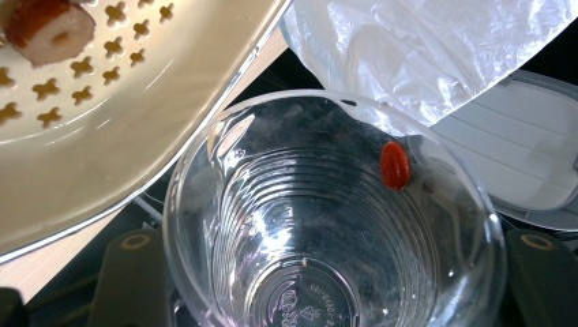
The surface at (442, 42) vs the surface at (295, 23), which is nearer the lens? the surface at (442, 42)
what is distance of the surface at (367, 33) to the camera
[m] 0.213 m
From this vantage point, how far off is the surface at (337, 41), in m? 0.230 m
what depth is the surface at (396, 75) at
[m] 0.231 m
